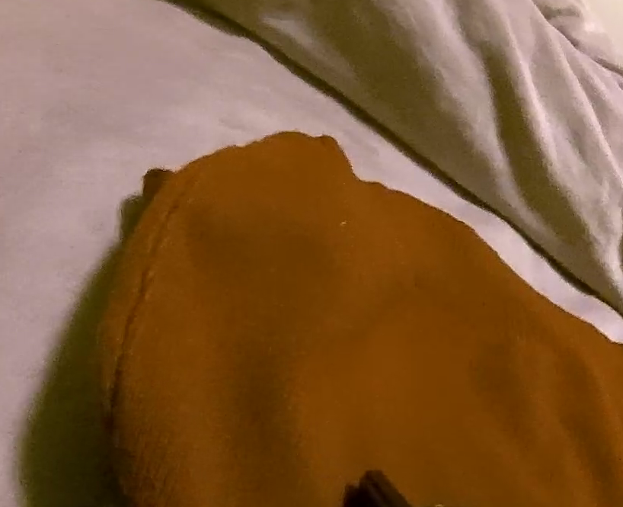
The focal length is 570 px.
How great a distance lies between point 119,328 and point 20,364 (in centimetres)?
4.0

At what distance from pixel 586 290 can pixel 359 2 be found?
26.4 cm

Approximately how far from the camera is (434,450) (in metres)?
0.167

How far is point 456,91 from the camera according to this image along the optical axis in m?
0.340

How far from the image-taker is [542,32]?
36.8 cm

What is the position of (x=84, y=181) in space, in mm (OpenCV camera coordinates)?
(-82, -28, 195)

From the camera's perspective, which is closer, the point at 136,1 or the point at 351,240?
the point at 351,240

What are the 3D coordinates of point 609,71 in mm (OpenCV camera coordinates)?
(271, -176, 452)

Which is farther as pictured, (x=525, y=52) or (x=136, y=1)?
(x=525, y=52)

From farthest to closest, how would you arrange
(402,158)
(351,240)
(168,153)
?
(402,158) > (168,153) > (351,240)

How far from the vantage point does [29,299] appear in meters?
0.154

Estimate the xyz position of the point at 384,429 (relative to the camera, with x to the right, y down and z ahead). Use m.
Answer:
(0.022, 0.051, 0.160)

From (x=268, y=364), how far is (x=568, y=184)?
29.4 centimetres

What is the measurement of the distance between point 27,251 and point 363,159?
20.5 centimetres

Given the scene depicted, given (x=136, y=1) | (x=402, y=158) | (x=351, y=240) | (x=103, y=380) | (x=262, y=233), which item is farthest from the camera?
(x=402, y=158)

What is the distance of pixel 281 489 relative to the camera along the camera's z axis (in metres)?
0.124

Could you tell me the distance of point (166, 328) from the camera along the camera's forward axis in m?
0.133

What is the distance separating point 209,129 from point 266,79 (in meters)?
0.079

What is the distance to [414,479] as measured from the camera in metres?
0.155

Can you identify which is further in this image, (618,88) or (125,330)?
(618,88)

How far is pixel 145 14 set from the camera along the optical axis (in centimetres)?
29.7

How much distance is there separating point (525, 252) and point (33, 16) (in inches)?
12.98

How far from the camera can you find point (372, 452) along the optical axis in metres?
0.152
